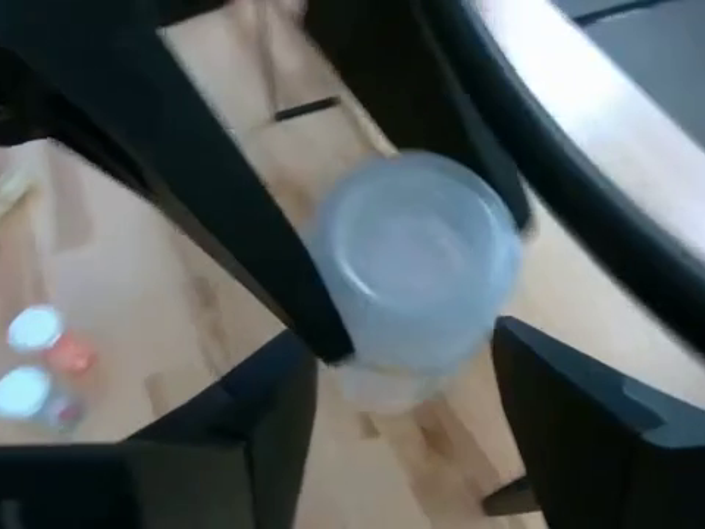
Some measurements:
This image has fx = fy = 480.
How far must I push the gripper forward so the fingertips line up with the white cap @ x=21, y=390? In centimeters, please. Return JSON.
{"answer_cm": 12.7}
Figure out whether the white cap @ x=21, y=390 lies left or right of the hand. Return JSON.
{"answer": "left"}
